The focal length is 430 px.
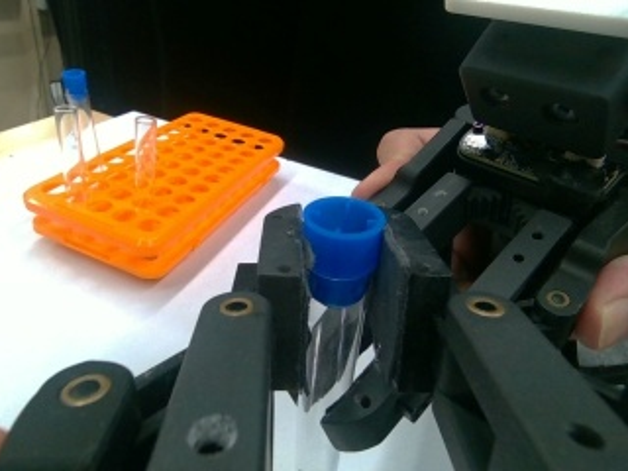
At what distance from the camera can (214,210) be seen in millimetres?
367

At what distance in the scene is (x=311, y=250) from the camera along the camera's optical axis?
9.6 cm

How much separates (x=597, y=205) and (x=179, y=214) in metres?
0.27

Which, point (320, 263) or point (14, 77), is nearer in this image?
point (320, 263)

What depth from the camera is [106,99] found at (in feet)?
4.58

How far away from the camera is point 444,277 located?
0.08 m

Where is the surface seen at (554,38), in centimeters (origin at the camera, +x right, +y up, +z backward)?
(6.1, 5.0, -11.0)

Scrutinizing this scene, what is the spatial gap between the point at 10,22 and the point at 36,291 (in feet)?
5.28

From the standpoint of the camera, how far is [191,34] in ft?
3.95

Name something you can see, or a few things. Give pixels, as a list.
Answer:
- clear test tube [336,340]

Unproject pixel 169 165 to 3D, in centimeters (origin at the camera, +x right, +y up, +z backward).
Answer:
(-13.5, 6.5, -39.0)

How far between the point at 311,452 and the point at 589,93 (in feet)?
0.36

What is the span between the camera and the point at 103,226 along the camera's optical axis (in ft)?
0.97

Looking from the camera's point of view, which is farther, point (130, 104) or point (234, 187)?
point (130, 104)

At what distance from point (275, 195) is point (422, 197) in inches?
12.99

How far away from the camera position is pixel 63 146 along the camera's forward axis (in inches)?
11.68

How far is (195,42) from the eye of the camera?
1.21m

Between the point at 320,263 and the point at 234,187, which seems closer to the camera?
the point at 320,263
